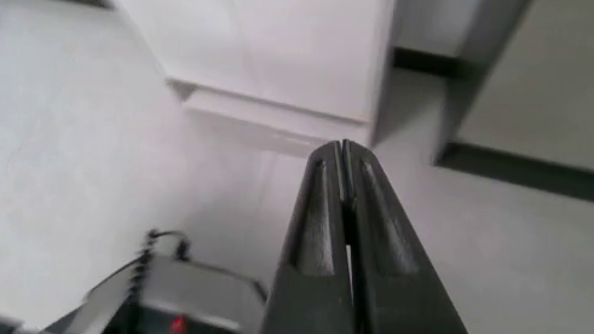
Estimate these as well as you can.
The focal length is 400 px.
**Question:** How far is the floor at (x=74, y=140) to pixel (x=307, y=62)?
**Answer:** 83 cm.

**Question:** what depth is the floor at (x=74, y=140) at
**Answer:** 125 cm.

**Question:** distance camera pixel (x=26, y=6)
**Answer:** 145 cm.

**Question:** Checking: how far is pixel (x=119, y=125) from my camera right now?
**Answer:** 125 cm.

**Question:** Pixel (x=384, y=124): how much farther than pixel (x=307, y=62)?
**Answer:** 32 cm.

